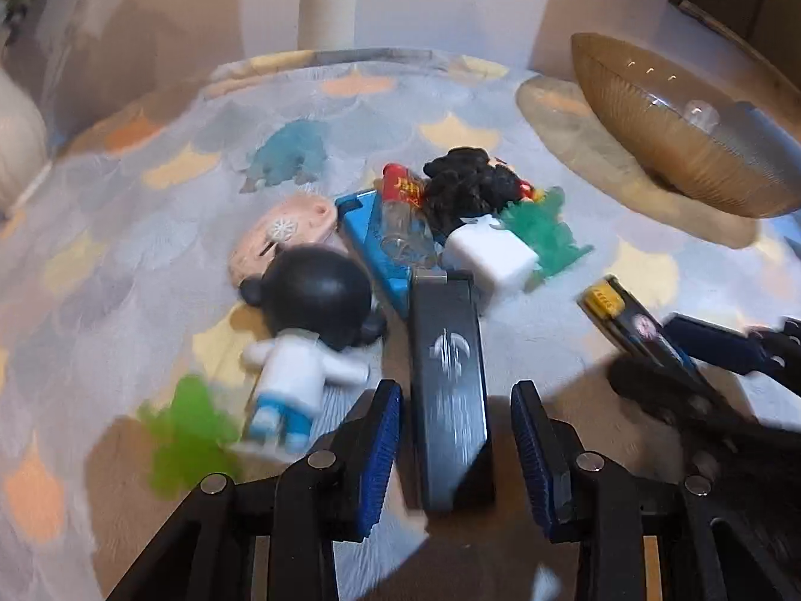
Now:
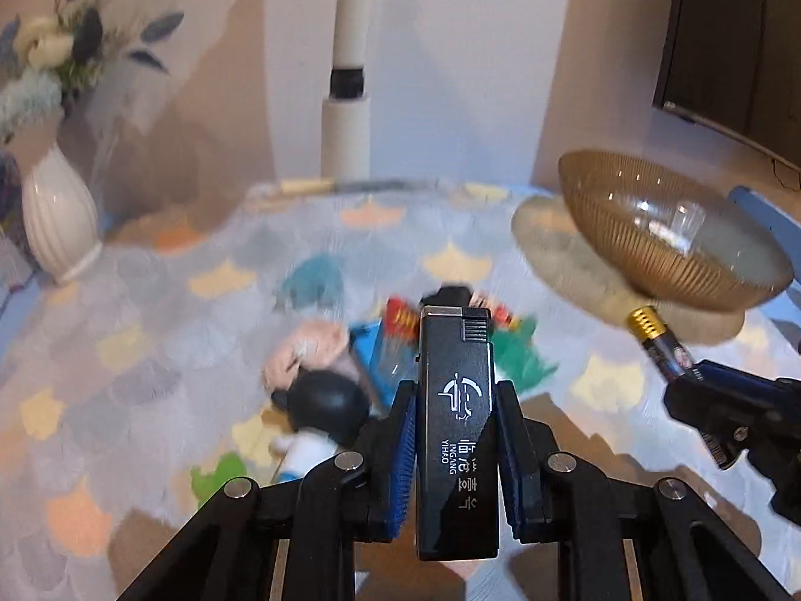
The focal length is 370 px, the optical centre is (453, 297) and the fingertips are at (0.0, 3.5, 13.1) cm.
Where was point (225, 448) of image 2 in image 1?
[185, 368]
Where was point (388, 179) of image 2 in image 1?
[376, 49]
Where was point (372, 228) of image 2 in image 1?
[359, 96]
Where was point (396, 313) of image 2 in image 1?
[395, 181]
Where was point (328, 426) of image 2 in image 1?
[318, 324]
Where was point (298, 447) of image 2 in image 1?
[279, 357]
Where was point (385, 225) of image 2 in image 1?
[374, 94]
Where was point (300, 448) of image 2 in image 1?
[281, 358]
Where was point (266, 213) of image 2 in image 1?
[233, 91]
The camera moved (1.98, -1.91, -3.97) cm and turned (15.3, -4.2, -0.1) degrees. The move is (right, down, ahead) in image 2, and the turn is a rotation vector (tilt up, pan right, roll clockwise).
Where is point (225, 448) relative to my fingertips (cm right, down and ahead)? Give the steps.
Same point in image 1: (185, 368)
Lens distortion: too large to triangulate
Depth ≈ 14.9 cm
Right of the camera ≈ -11.5 cm
Down from the camera ≈ 7.6 cm
From the fingertips = (right, down, depth) - fingertips = (-11.5, 7.6, 14.9) - (0.0, 3.5, 13.1) = (-11.5, 4.1, 1.8) cm
Would closing now pinch that exact spot? no
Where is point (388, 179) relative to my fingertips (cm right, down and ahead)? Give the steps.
Same point in image 1: (376, 49)
Lens distortion: too large to triangulate
Depth ≈ 34.5 cm
Right of the camera ≈ -6.3 cm
Down from the camera ≈ -11.5 cm
From the fingertips = (right, down, depth) - fingertips = (-6.3, -11.5, 34.5) - (0.0, 3.5, 13.1) = (-6.3, -15.0, 21.4) cm
Would closing now pinch that exact spot? no
